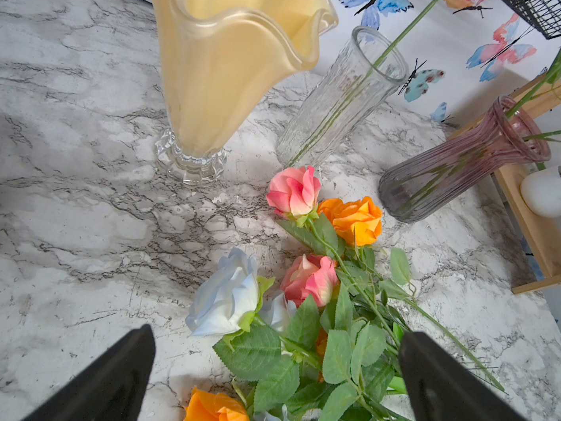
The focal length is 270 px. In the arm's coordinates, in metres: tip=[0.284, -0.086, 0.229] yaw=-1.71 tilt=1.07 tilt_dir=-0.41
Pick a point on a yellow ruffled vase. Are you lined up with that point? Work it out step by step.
Yellow ruffled vase: at (221, 54)
Going straight down, the gripper lands at: (181, 355)
Gap right in the picture ≈ -0.033 m (as if seen from straight overhead; perspective puts the point's pixel right of the landing spot)
Gap up in the picture ≈ 0.150 m
Picture right, in the arm's axes = (cos(yaw), sin(yaw)) = (cos(-1.71), sin(-1.71)) = (-0.139, -0.990)
Picture up, in the arm's axes = (-sin(yaw), cos(yaw)) = (0.990, -0.139)
Move = gap right * picture right + gap up * picture up = -0.033 * (-0.139, -0.990) + 0.150 * (0.990, -0.139) = (0.153, 0.012) m
Goal = tip + move = (0.284, -0.086) + (0.153, 0.012) = (0.437, -0.074) m
Length of the move = sqrt(0.153^2 + 0.012^2) = 0.153 m
Lined up (within 0.02 m)? 0.153 >= 0.02, so no
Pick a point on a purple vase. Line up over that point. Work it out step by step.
Purple vase: at (463, 160)
Going straight down, the gripper lands at: (181, 355)
Gap right in the picture ≈ 0.319 m
Gap up in the picture ≈ 0.219 m
Picture right, in the arm's axes = (cos(yaw), sin(yaw)) = (cos(-1.71), sin(-1.71)) = (-0.139, -0.990)
Picture up, in the arm's axes = (-sin(yaw), cos(yaw)) = (0.990, -0.139)
Move = gap right * picture right + gap up * picture up = 0.319 * (-0.139, -0.990) + 0.219 * (0.990, -0.139) = (0.172, -0.346) m
Goal = tip + move = (0.284, -0.086) + (0.172, -0.346) = (0.456, -0.432) m
Length of the move = sqrt(0.172^2 + (-0.346)^2) = 0.386 m
Already lined up (within 0.02 m)? 0.386 >= 0.02, so no
